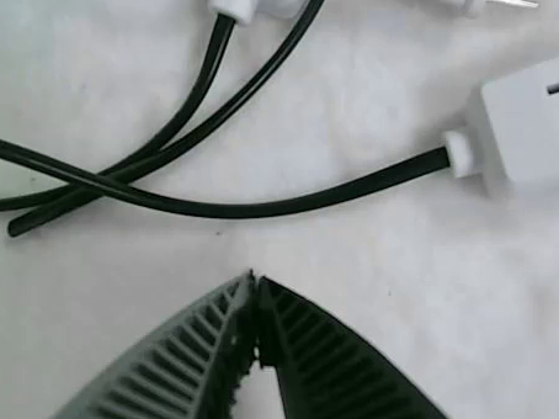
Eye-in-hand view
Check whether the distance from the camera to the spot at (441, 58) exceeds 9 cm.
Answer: yes
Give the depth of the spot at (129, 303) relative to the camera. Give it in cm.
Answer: about 17 cm
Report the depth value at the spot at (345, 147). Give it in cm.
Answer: about 16 cm
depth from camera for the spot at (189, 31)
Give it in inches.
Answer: about 7 in
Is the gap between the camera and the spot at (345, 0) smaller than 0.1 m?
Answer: no
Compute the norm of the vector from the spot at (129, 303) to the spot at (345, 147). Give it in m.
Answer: about 0.08 m
